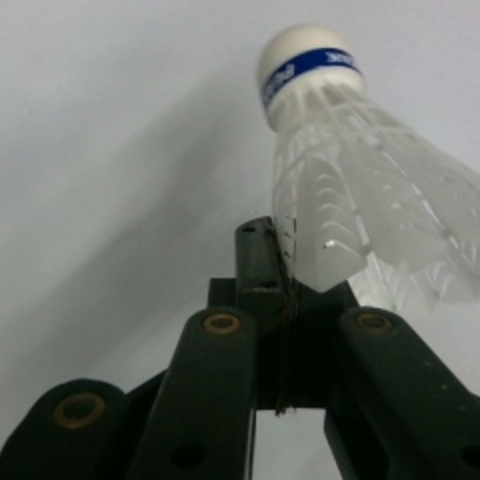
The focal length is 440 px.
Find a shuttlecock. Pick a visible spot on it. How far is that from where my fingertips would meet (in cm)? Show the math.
Where the fingertips would meet: pixel (269, 269), depth ≈ 11.4 cm
Shuttlecock: pixel (369, 191), depth ≈ 8.6 cm
Ahead = object depth - fingertip depth = 8.6 - 11.4 = -2.8 cm
Right of the fingertips ≈ 1.8 cm
Down from the fingertips ≈ -1.7 cm
Total distance = √(ahead² + right² + down²) = √((-2.8)² + 1.8² + (-1.7)²) = 3.7 cm
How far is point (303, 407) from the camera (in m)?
0.085
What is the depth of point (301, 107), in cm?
9.7
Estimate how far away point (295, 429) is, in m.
0.158
